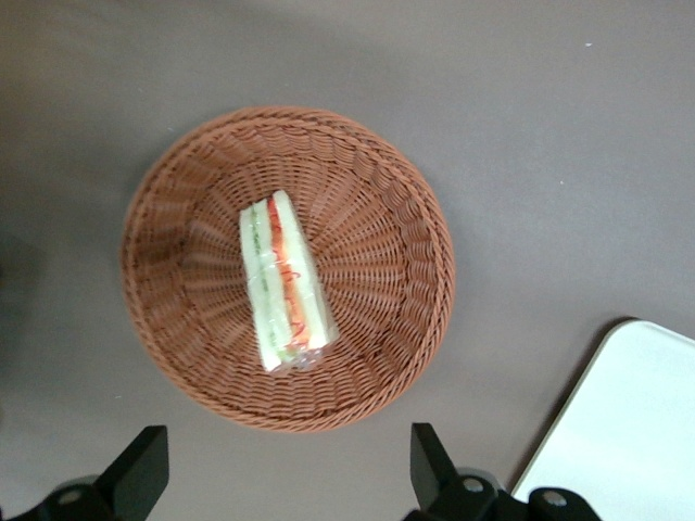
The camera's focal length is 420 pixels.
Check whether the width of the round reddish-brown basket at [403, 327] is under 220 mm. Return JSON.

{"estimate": false}

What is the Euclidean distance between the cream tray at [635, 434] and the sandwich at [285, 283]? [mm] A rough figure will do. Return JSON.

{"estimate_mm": 417}

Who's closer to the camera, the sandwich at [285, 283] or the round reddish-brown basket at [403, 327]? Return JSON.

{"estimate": "sandwich"}

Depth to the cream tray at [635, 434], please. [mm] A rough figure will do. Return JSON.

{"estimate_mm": 453}

